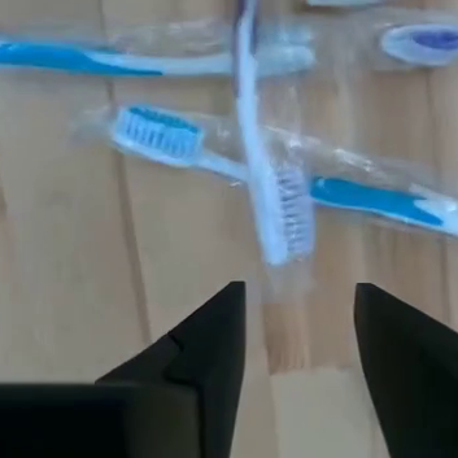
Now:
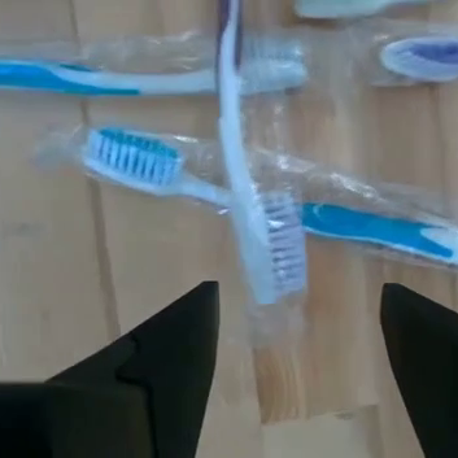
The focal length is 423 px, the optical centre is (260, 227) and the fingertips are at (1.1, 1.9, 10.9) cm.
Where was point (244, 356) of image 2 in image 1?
[256, 309]
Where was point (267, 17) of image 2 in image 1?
[280, 5]
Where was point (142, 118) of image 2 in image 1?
[163, 97]
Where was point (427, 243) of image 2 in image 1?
[419, 213]
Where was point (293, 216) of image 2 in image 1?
[303, 187]
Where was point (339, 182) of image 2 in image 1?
[342, 157]
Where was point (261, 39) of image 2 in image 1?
[274, 25]
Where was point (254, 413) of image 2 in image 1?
[264, 365]
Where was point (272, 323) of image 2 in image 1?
[282, 282]
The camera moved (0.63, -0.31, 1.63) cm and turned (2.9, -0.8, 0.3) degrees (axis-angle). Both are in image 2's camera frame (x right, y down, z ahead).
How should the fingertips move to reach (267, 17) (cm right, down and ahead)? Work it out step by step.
In image 1: (280, 5)
Lens distortion: small
Without the rotation = (280, 5) rotated by (-2.9, 0.8, -0.3) degrees = (284, 31)
Parallax in x = 284 − 267 = 17 px
Pixels from centre = 284 − 260 = 24 px
Depth = (focal length × move right − pixels from centre × move ahead) ÷ parallax = (423 × 0.63 − 24 × 1.63) ÷ 17 = (266.49 − 39.12) ÷ 17 = 227.37 ÷ 17 = 13.4 cm
Right of the camera = (x − centre x) × depth ÷ focal length = (267 − 260) × 13.4 ÷ 423 = 0.2 cm
Down from the camera = (y − centre y) × depth ÷ focal length = (17 − 227) × 13.4 ÷ 423 = -6.7 cm
From the fingertips = (right, down, depth) − fingertips = (0.2, -6.7, 13.4) − (1.1, 1.9, 10.9) = (-0.9, -8.6, 2.5) cm
If I closed now, would that point be between the fingertips? no
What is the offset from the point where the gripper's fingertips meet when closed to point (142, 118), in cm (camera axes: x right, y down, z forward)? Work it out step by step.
In image 1: (163, 97)
Lens distortion: small
Without the rotation = (163, 97) rotated by (-2.9, 0.8, -0.3) degrees = (170, 121)
Parallax in x = 170 − 142 = 28 px
Pixels from centre = 170 − 260 = -90 px
Depth = (focal length × move right − pixels from centre × move ahead) ÷ parallax = (423 × 0.63 − (-90) × 1.63) ÷ 28 = (266.49 − (-146.7)) ÷ 28 = 413.19 ÷ 28 = 14.8 cm
Right of the camera = (x − centre x) × depth ÷ focal length = (142 − 260) × 14.8 ÷ 423 = -4.1 cm
Down from the camera = (y − centre y) × depth ÷ focal length = (118 − 227) × 14.8 ÷ 423 = -3.8 cm
From the fingertips = (right, down, depth) − fingertips = (-4.1, -3.8, 14.8) − (1.1, 1.9, 10.9) = (-5.2, -5.7, 3.9) cm
If I closed now, would that point be between the fingertips? no
